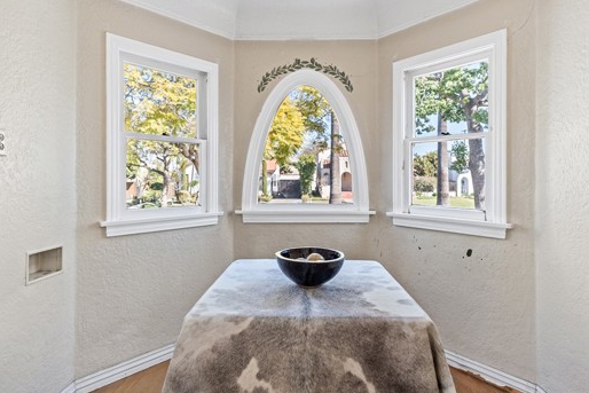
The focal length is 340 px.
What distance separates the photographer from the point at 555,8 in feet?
5.66

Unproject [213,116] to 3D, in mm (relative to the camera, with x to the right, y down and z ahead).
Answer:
(-610, -611, 2583)

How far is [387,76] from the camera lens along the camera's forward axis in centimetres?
258

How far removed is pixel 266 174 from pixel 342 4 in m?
1.44

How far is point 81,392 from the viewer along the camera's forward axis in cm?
203

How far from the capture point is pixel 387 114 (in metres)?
2.60

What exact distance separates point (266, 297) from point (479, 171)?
5.40 ft

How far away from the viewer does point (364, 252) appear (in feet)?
8.93

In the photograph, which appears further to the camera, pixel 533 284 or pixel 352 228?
pixel 352 228

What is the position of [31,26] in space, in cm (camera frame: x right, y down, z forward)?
(-128, -83, 168)

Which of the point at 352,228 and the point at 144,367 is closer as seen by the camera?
the point at 144,367

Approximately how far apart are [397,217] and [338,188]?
534mm

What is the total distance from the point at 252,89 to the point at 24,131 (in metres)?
1.51

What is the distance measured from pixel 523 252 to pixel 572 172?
0.54 metres

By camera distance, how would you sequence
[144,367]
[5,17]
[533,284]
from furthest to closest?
[144,367] → [533,284] → [5,17]

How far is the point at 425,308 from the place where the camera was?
2392 mm

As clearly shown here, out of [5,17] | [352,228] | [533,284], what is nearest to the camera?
[5,17]

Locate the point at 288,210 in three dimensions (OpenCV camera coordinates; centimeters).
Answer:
(-5, 11, 275)

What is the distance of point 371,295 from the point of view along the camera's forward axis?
1443mm

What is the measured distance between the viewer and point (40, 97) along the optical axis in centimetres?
175

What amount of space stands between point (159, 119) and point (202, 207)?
28.0 inches

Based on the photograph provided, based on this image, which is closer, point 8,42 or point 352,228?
point 8,42

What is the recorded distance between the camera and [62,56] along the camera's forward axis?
1.89m
